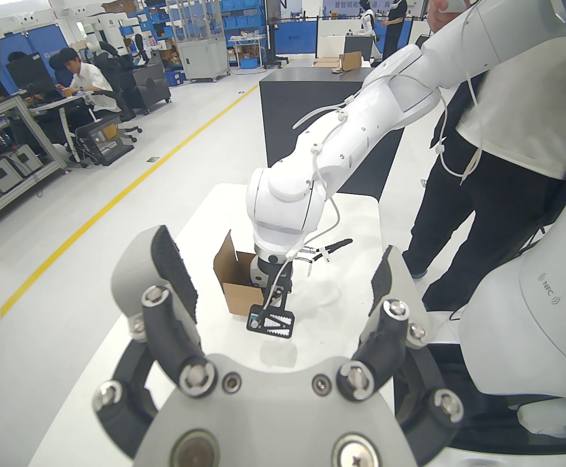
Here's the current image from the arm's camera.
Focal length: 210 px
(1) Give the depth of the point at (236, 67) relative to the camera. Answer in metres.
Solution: The point at (236, 67) sits about 5.718 metres away.
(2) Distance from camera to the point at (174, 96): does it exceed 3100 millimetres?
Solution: Yes.
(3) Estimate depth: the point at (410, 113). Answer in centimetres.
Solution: Roughly 29.6 centimetres from the viewpoint.
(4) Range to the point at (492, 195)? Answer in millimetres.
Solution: 564 millimetres.
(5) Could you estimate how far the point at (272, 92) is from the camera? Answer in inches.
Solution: Approximately 41.3 inches.
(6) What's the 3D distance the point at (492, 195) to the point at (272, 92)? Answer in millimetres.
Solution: Estimated: 1006 millimetres.
